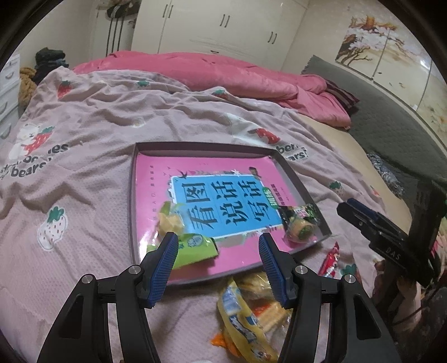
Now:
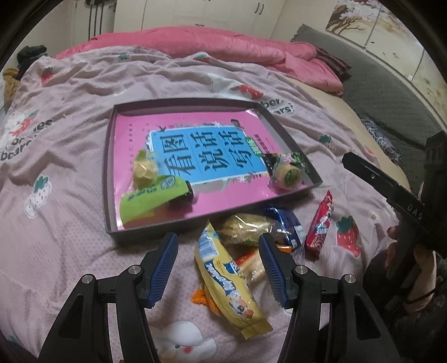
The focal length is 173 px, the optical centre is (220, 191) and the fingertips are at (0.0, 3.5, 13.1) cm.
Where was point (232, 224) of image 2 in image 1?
[253, 282]
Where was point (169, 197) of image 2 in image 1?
[198, 257]
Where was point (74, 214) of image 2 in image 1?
[96, 259]
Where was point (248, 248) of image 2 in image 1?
[265, 301]
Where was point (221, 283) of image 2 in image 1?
[245, 333]
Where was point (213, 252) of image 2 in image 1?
[237, 307]
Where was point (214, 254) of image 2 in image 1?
[238, 309]
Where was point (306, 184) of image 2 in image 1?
[317, 237]
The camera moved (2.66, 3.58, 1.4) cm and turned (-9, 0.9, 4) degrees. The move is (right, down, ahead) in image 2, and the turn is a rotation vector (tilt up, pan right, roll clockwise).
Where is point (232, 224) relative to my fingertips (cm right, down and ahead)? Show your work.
Match in image 1: (253, 282)
Lens distortion: too large to triangulate
Estimated depth ≈ 16.1 cm
Right of the camera ≈ 1.2 cm
Down from the camera ≈ 3.2 cm
From the fingertips = (right, down, depth) - fingertips = (1.2, 3.2, 16.1) - (0.0, 3.5, 13.1) = (1.2, -0.3, 3.0) cm
Between the fingers? no
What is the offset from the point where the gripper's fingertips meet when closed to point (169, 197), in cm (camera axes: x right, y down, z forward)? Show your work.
Match in image 1: (198, 257)
Lens distortion: too large to triangulate
Estimated depth ≈ 15.6 cm
Right of the camera = (x - centre x) × depth / focal length = (169 - 220) × 15.6 / 173 = -4.6 cm
Down from the camera = (y - centre y) × depth / focal length = (197 - 191) × 15.6 / 173 = 0.5 cm
From the fingertips = (right, down, depth) - fingertips = (-4.6, 0.5, 15.6) - (0.0, 3.5, 13.1) = (-4.6, -3.0, 2.5) cm
Between the fingers? no
